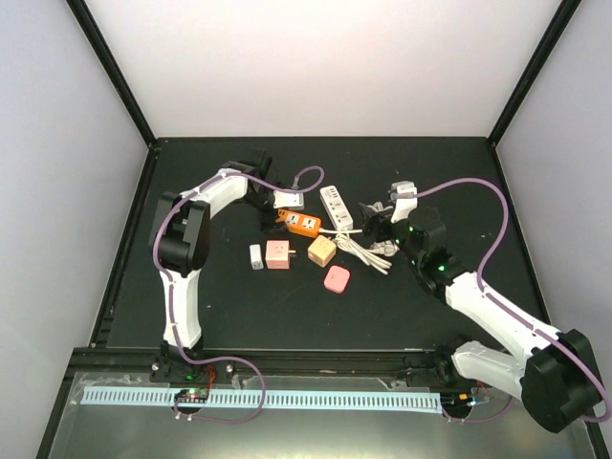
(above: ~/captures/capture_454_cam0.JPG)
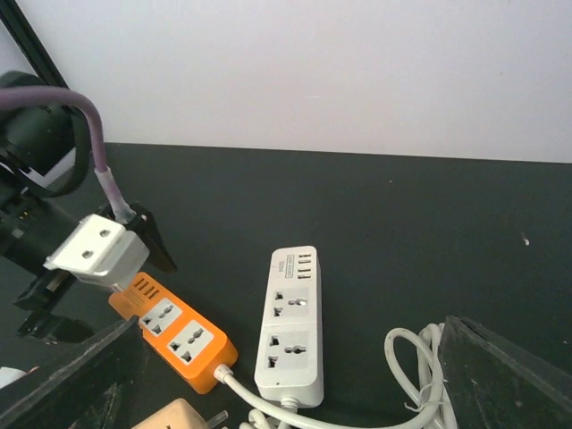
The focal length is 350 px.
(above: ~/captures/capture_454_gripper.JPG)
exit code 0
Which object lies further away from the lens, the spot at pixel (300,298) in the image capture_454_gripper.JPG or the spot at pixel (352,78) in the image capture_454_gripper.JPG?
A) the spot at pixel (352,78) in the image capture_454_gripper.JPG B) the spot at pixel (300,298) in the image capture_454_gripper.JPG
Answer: A
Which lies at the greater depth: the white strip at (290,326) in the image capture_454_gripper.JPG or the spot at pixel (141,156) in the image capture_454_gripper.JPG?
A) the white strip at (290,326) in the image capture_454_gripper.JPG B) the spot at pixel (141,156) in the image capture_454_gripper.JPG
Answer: B
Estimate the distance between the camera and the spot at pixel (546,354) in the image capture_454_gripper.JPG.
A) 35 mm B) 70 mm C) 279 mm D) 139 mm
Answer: C
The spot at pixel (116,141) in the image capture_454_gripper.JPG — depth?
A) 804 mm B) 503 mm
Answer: A
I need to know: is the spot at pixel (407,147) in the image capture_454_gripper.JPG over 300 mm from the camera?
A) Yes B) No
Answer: A
